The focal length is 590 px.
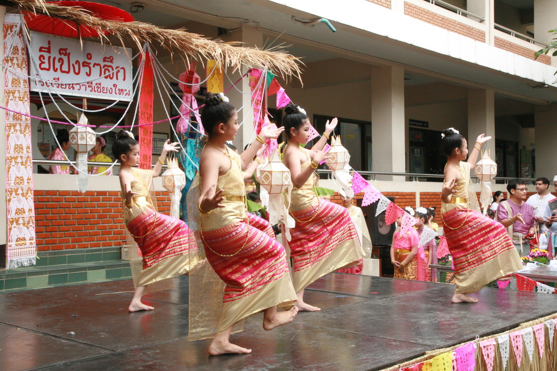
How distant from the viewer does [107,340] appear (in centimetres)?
372

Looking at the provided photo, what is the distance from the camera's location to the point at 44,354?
135 inches

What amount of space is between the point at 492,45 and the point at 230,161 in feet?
36.5

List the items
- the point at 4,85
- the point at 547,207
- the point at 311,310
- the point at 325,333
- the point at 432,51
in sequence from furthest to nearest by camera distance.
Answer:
the point at 432,51 → the point at 547,207 → the point at 4,85 → the point at 311,310 → the point at 325,333

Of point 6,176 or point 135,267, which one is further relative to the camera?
point 6,176

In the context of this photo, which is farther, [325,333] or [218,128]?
[325,333]

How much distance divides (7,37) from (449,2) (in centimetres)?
1201

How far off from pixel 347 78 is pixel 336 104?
1732 mm

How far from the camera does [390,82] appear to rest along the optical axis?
11.9 meters

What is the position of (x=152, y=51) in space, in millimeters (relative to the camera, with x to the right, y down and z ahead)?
(-1577, -1684, 7464)

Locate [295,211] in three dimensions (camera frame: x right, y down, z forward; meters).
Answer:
(0.13, 0.20, 4.69)

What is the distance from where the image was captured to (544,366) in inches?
160

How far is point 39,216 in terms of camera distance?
22.5 ft

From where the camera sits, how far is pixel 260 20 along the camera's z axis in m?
9.07

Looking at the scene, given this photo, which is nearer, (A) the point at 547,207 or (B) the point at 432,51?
(A) the point at 547,207

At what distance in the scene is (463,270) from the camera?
488 centimetres

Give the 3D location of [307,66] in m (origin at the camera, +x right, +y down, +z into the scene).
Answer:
(0.63, -2.64, 13.12)

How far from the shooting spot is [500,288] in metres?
5.67

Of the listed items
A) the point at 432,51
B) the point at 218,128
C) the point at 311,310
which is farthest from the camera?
the point at 432,51

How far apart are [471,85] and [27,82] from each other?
10.7m

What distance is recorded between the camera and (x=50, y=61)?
618 centimetres

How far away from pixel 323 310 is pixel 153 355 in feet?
5.40

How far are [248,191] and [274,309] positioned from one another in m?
3.30
